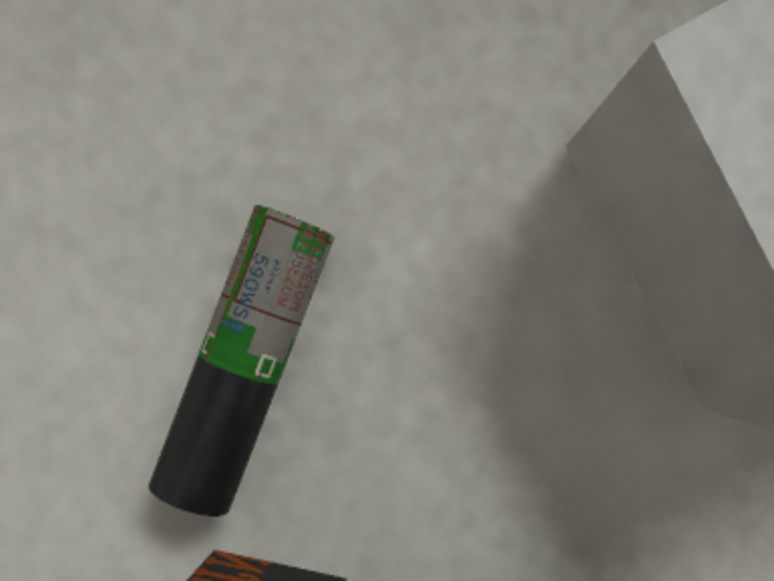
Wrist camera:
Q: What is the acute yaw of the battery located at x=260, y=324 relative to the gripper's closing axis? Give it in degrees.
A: 68
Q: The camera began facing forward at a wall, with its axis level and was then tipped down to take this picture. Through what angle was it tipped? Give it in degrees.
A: 87
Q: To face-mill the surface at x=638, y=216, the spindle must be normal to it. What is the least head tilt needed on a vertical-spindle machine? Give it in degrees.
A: 90
